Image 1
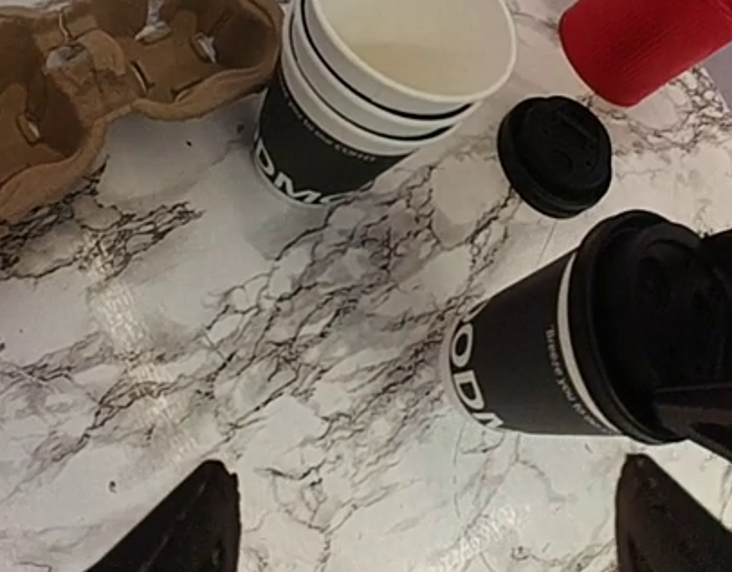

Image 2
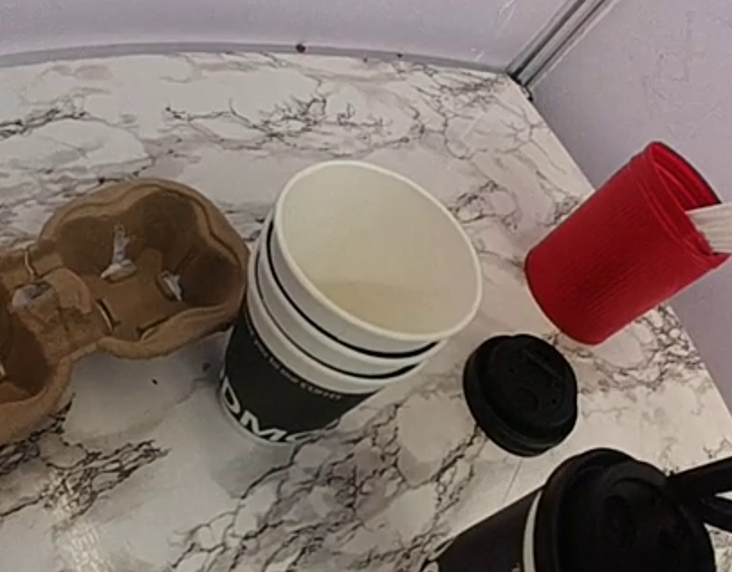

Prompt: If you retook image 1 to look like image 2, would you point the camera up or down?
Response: up

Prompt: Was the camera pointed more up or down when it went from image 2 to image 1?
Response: down

